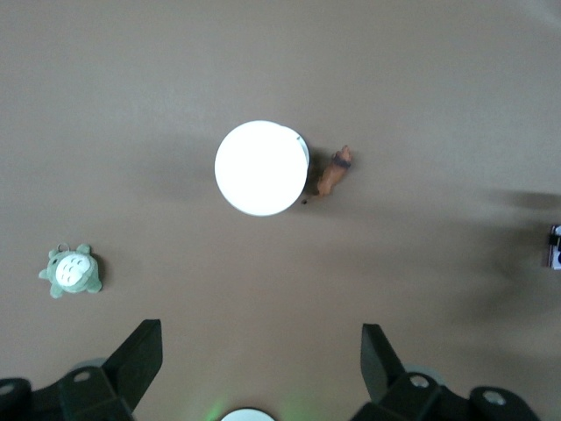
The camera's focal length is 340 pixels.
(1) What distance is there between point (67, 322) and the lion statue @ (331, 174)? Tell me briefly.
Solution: I'd say 629 mm.
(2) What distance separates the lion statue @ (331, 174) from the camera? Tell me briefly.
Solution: Looks like 586 mm.
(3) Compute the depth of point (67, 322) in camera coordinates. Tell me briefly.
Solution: 711 mm.
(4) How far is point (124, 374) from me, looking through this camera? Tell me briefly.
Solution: Close to 117 mm.
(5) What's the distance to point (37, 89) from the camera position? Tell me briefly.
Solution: The camera is 627 mm from point (37, 89).
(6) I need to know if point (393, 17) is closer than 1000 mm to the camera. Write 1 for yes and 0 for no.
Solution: 1
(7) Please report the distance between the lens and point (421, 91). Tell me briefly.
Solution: 611 mm, roughly.
